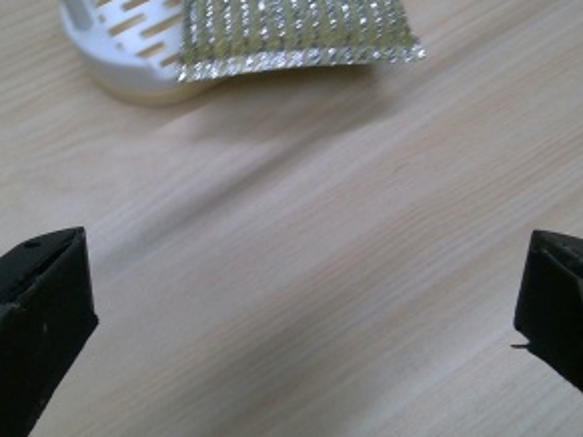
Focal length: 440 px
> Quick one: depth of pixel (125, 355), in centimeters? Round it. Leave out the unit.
15
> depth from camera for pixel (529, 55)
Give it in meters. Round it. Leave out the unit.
0.20
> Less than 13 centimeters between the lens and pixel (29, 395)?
yes
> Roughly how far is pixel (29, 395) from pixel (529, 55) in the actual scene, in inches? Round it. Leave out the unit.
9
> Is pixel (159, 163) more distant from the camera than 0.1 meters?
yes
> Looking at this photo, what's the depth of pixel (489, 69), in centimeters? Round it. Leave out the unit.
20
